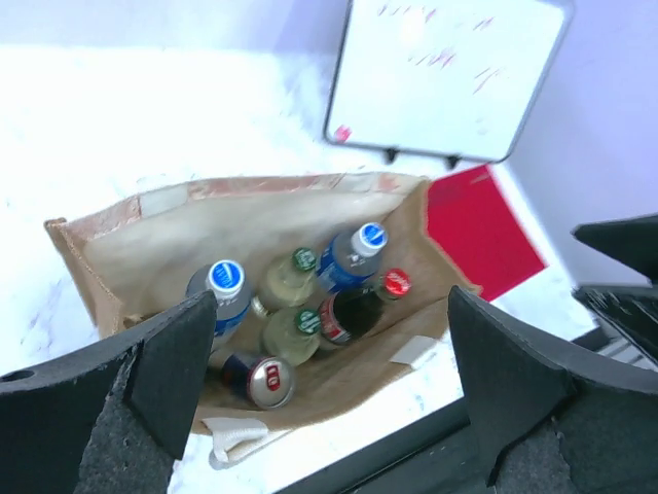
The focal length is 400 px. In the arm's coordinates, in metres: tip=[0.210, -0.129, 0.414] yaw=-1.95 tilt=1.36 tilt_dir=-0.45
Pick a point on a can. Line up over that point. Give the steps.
Can: at (263, 380)
Where the gripper would land: (229, 396)
Error right in the picture: about 0.027 m
Error up in the picture: about 0.011 m
Picture right, in the arm's axes = (cos(yaw), sin(yaw)) = (cos(-1.95), sin(-1.95)) = (-0.370, -0.929)
Picture up, in the arm's axes = (-sin(yaw), cos(yaw)) = (0.929, -0.370)
Move = error right * picture right + error up * picture up = 0.027 * (-0.370, -0.929) + 0.011 * (0.929, -0.370) = (0.000, -0.029) m
New position = tip + move = (0.210, -0.129) + (0.000, -0.029) = (0.210, -0.158) m
Distance to move = sqrt(0.000^2 + (-0.029)^2) = 0.029 m
Lined up before the move (within 0.02 m)? 0.029 >= 0.02, so no
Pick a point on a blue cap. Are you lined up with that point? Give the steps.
Blue cap: at (227, 273)
Where the gripper would land: (229, 396)
Error right in the picture: about -0.025 m
Error up in the picture: about 0.087 m
Picture right, in the arm's axes = (cos(yaw), sin(yaw)) = (cos(-1.95), sin(-1.95)) = (-0.370, -0.929)
Picture up, in the arm's axes = (-sin(yaw), cos(yaw)) = (0.929, -0.370)
Move = error right * picture right + error up * picture up = -0.025 * (-0.370, -0.929) + 0.087 * (0.929, -0.370) = (0.090, -0.009) m
New position = tip + move = (0.210, -0.129) + (0.090, -0.009) = (0.300, -0.138) m
Distance to move = sqrt(0.090^2 + (-0.009)^2) = 0.090 m
Lined up (within 0.02 m)? 0.090 >= 0.02, so no
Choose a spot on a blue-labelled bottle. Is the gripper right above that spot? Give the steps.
Blue-labelled bottle: at (351, 259)
Where the gripper would land: (229, 396)
Error right in the picture: about 0.107 m
Error up in the picture: about 0.139 m
Picture right, in the arm's axes = (cos(yaw), sin(yaw)) = (cos(-1.95), sin(-1.95)) = (-0.370, -0.929)
Picture up, in the arm's axes = (-sin(yaw), cos(yaw)) = (0.929, -0.370)
Move = error right * picture right + error up * picture up = 0.107 * (-0.370, -0.929) + 0.139 * (0.929, -0.370) = (0.090, -0.151) m
New position = tip + move = (0.210, -0.129) + (0.090, -0.151) = (0.300, -0.280) m
Distance to move = sqrt(0.090^2 + (-0.151)^2) = 0.176 m
Lined up (within 0.02 m)? 0.176 >= 0.02, so no
